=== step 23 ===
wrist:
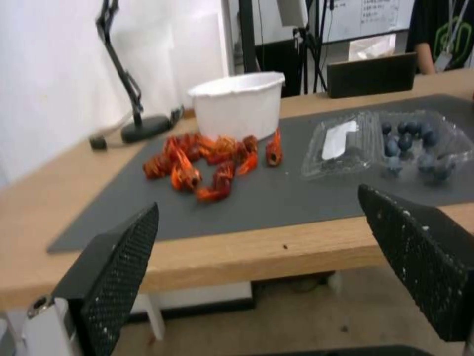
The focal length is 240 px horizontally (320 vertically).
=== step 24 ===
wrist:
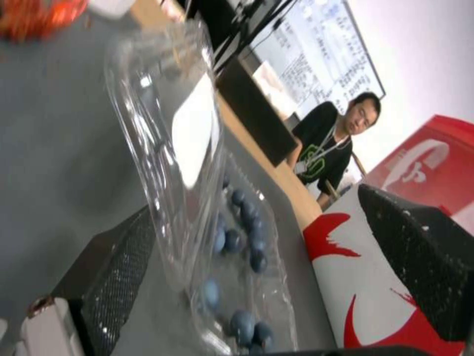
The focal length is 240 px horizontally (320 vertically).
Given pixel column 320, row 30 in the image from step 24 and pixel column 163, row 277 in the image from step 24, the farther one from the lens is pixel column 320, row 30 in the image from step 24.
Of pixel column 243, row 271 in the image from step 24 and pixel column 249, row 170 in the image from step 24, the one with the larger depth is pixel column 249, row 170 in the image from step 24.
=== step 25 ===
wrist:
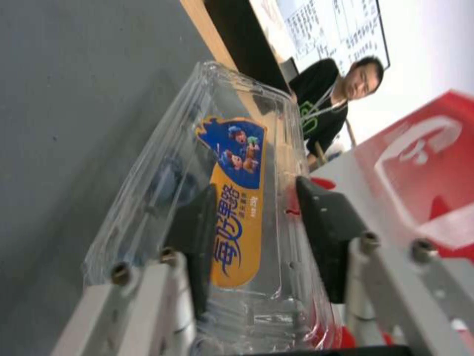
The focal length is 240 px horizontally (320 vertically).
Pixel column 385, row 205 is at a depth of 31 centimeters.
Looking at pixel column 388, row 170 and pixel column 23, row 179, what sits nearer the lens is pixel column 23, row 179.
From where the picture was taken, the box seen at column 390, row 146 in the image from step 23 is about 37 centimeters away.
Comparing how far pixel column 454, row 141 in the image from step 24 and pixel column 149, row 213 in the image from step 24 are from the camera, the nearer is pixel column 149, row 213 in the image from step 24.
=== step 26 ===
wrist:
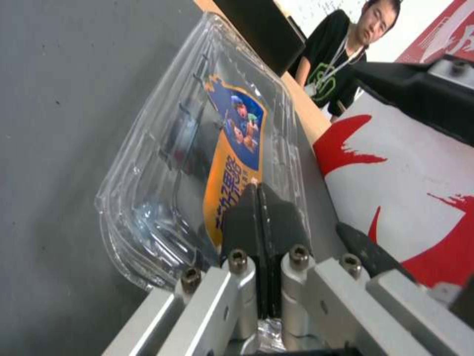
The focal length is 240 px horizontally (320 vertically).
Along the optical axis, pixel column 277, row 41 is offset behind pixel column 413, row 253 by 26 centimeters.
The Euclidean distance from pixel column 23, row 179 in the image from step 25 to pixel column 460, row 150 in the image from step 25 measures 40 centimeters.
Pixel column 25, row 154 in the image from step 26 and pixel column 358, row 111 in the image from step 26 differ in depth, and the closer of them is pixel column 25, row 154 in the image from step 26.
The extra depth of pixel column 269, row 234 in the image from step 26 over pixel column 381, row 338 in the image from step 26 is 5 centimeters.
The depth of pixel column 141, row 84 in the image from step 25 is 21 centimeters.
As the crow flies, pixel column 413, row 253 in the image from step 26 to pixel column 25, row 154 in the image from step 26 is 30 centimeters.
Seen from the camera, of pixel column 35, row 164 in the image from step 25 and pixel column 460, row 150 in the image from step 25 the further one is pixel column 460, row 150 in the image from step 25.
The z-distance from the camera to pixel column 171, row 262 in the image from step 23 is 27 centimeters.
